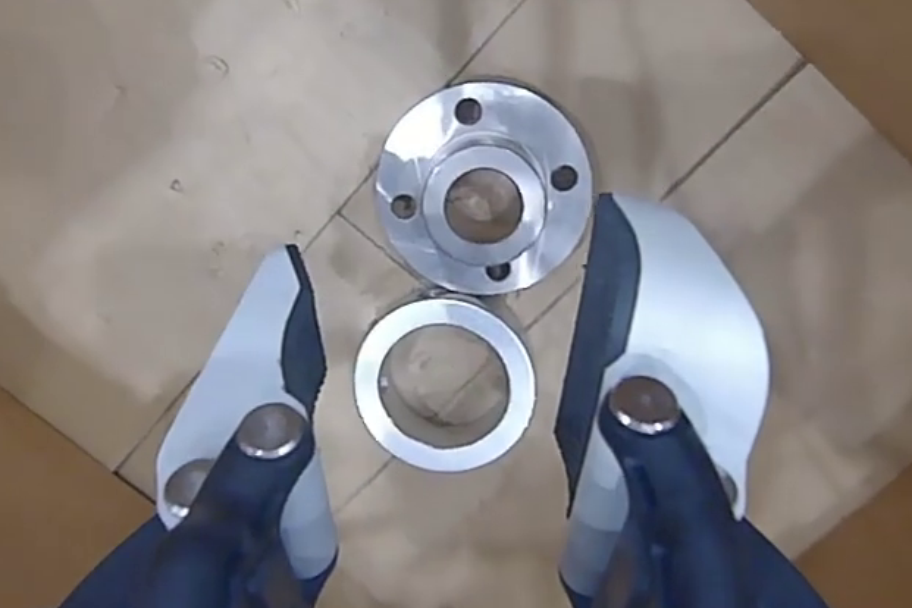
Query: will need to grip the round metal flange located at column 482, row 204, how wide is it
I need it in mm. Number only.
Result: 59
